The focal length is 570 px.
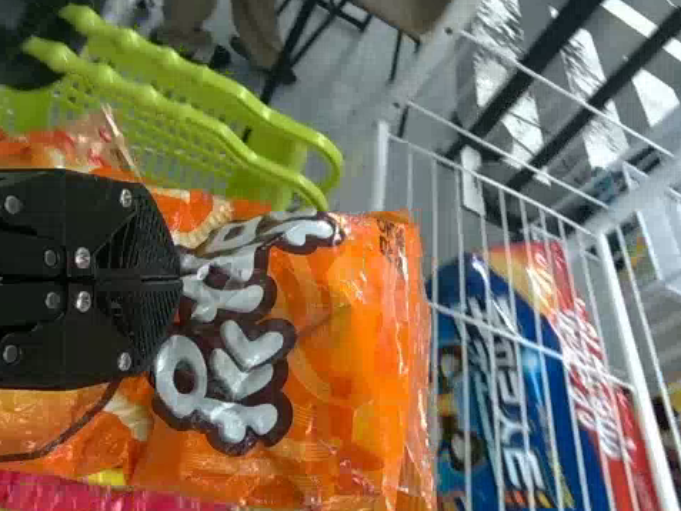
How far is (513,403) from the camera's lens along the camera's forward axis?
43.1 centimetres

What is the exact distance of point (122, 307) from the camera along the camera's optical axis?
15.3 cm

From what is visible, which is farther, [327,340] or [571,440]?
[571,440]

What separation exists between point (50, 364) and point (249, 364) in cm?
10.1

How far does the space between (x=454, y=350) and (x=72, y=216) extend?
0.40 meters

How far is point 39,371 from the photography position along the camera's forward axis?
125 mm

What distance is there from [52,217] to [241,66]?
6.637 feet

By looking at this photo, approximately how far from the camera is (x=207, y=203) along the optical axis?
10.24 inches

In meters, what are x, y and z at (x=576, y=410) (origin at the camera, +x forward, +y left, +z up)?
(0.422, -0.182, -0.120)

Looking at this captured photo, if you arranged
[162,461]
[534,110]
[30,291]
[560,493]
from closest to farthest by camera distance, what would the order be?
[30,291], [162,461], [560,493], [534,110]

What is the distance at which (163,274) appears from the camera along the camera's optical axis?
0.564ft

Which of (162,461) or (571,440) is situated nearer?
(162,461)

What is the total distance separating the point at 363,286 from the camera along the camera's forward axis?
0.24m

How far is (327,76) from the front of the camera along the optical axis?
90.73 inches

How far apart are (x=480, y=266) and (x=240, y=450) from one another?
33.7 centimetres

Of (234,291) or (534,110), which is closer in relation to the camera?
(234,291)

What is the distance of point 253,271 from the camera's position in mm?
228

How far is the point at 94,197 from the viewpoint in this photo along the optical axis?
0.14 m

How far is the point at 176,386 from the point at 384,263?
100 mm

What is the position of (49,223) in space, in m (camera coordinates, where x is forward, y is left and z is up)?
(0.126, 0.063, 0.007)

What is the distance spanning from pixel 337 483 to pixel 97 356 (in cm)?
12.1

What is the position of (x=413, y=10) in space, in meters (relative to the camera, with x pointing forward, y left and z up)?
(1.943, -0.250, 0.840)

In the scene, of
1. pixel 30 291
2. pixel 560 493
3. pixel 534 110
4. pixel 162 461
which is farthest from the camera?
pixel 534 110
